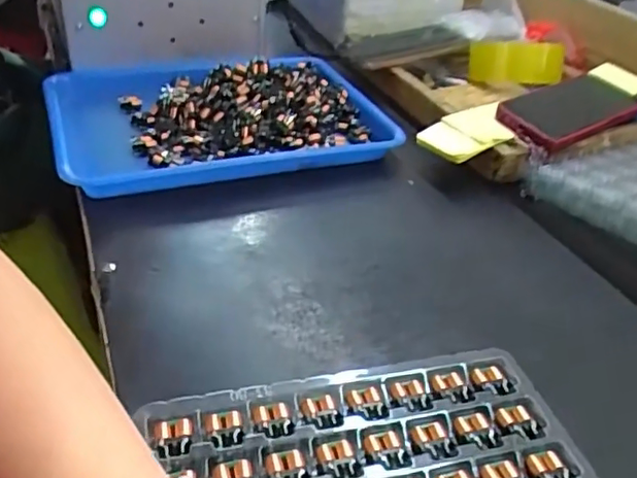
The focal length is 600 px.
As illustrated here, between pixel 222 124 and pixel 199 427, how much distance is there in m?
0.353

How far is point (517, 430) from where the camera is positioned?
1.138ft

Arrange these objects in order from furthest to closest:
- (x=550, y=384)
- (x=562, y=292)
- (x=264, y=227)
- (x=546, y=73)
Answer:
1. (x=546, y=73)
2. (x=264, y=227)
3. (x=562, y=292)
4. (x=550, y=384)

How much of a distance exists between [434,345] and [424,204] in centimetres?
18.7

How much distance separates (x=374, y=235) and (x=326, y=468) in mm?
237

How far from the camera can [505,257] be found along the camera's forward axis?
501 millimetres

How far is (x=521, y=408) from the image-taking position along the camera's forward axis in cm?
36.2

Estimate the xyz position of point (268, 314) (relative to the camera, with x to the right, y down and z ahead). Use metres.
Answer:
(-0.036, 0.054, 0.427)

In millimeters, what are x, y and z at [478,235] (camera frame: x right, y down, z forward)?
(142, -3, 532)

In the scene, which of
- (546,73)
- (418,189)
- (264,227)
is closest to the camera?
(264,227)

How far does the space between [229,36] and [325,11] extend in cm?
18.9

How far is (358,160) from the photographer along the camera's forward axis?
2.008 ft

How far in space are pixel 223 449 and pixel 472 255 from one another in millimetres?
279

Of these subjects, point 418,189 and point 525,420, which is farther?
point 418,189

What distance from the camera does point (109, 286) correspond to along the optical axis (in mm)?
437

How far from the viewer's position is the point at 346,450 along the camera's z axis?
328 millimetres

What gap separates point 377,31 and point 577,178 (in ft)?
1.415

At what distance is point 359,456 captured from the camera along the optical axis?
325 millimetres

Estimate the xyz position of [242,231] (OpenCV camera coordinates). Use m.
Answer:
(-0.064, -0.007, 0.511)

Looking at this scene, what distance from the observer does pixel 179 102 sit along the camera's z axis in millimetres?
640

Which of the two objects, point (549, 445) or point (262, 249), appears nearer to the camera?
point (549, 445)

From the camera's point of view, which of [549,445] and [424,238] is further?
[424,238]

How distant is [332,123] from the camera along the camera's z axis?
66.0 cm
